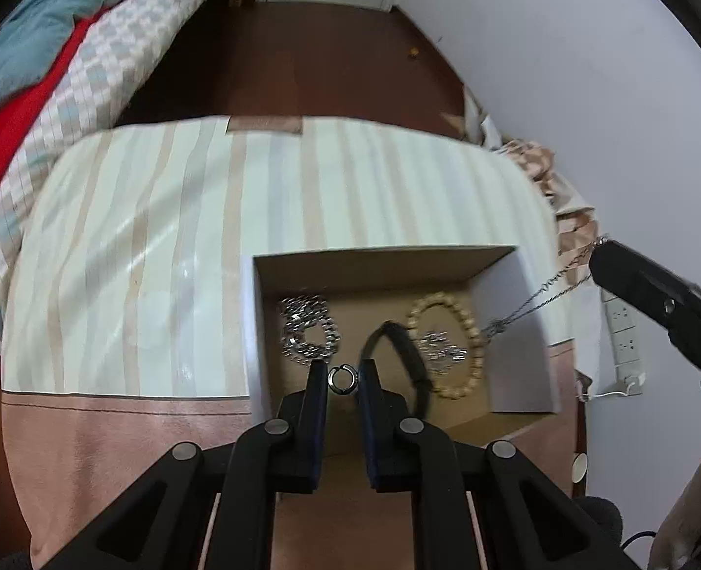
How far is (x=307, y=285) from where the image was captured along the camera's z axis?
0.191 m

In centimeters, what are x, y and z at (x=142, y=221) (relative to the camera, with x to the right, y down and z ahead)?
(-16.6, -5.2, 19.6)

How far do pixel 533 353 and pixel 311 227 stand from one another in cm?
19.0

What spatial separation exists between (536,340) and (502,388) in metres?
0.054

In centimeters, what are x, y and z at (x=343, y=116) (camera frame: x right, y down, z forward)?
(-2.0, -57.9, 91.8)

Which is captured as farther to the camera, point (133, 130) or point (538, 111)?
point (538, 111)

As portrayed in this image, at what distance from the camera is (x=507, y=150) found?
0.658m

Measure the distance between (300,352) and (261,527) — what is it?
155 mm

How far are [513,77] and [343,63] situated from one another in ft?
2.343

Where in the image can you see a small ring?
(342, 380)

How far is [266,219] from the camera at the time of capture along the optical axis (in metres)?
0.227

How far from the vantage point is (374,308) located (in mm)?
220

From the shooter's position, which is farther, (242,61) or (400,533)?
(242,61)

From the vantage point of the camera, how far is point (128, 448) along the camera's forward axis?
0.144m

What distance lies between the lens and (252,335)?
129mm

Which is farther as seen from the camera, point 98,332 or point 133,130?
point 133,130

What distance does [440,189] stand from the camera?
27.8 centimetres

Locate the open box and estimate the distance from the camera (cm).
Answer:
(494, 270), 20.9 cm

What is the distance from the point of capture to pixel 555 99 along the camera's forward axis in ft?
2.134
